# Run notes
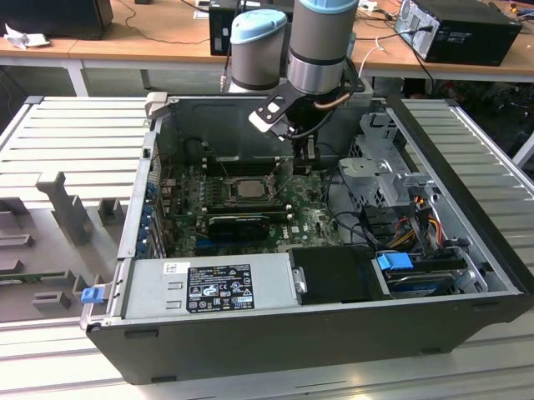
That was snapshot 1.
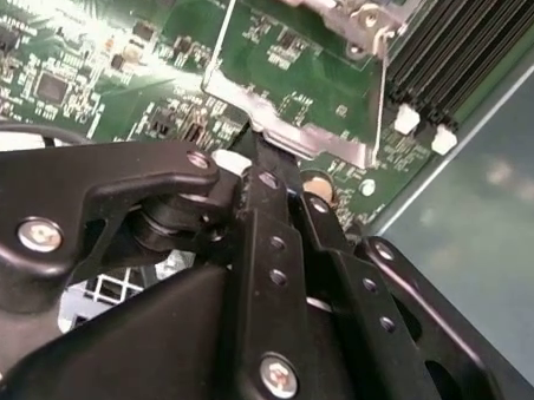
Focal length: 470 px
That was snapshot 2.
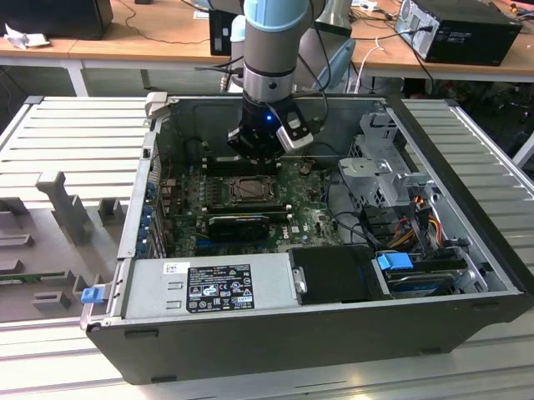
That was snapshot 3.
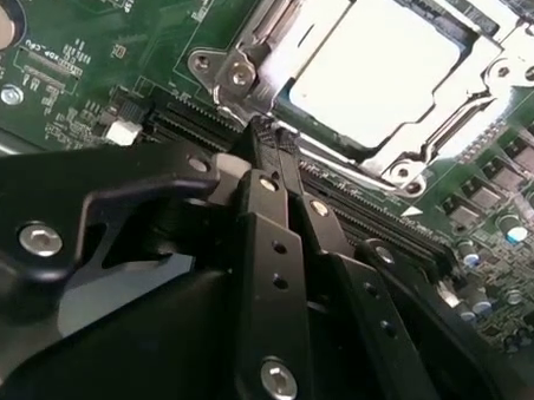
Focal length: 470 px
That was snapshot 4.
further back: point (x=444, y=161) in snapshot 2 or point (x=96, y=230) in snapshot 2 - Point (x=444, y=161) in snapshot 2
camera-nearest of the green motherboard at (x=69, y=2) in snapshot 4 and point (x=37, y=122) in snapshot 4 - The green motherboard at (x=69, y=2) in snapshot 4
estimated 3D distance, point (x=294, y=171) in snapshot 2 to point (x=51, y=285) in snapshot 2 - 9.4 cm
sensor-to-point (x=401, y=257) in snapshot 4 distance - 12.3 cm
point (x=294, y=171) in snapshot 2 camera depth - 14.8 cm
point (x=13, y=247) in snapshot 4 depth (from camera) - 6.4 cm
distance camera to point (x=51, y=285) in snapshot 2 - 6.6 cm
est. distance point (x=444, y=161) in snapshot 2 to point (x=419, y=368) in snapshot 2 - 15.1 cm
